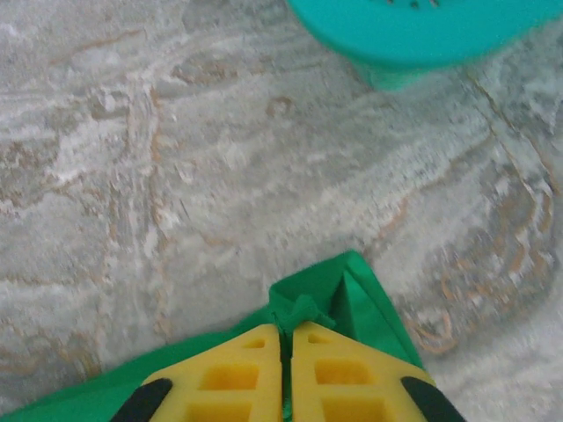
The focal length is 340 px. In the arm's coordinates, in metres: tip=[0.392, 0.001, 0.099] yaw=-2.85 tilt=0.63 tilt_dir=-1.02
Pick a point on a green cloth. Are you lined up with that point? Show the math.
Green cloth: pixel (337, 294)
Where the gripper would land, going straight down: (314, 307)
Offset right in the image ≈ 0.011 m
Offset up in the image ≈ 0.006 m
Image right, in the arm's axes = (cos(yaw), sin(yaw)) = (cos(-2.85), sin(-2.85)) = (-0.958, -0.287)
Image up, in the arm's axes = (-sin(yaw), cos(yaw)) = (0.287, -0.958)
Move = offset right × image right + offset up × image up = 0.011 × (-0.958, -0.287) + 0.006 × (0.287, -0.958) = (-0.009, -0.009) m
Goal = tip + move = (0.392, 0.001) + (-0.009, -0.009) = (0.383, -0.008) m
Length of the move = √((-0.009)² + (-0.009)²) = 0.013 m
Lined up (within 0.02 m)? 0.013 < 0.02, so yes
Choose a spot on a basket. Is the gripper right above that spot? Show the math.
Basket: pixel (393, 40)
Where the gripper would land, going straight down: (314, 307)
Offset right in the image ≈ 0.030 m
Offset up in the image ≈ 0.067 m
Image right, in the arm's axes = (cos(yaw), sin(yaw)) = (cos(-2.85), sin(-2.85)) = (-0.958, -0.287)
Image up, in the arm's axes = (-sin(yaw), cos(yaw)) = (0.287, -0.958)
Move = offset right × image right + offset up × image up = 0.030 × (-0.958, -0.287) + 0.067 × (0.287, -0.958) = (-0.010, -0.073) m
Goal = tip + move = (0.392, 0.001) + (-0.010, -0.073) = (0.382, -0.072) m
Length of the move = √((-0.010)² + (-0.073)²) = 0.074 m
Lined up (within 0.02 m)? 0.074 ≥ 0.02, so no
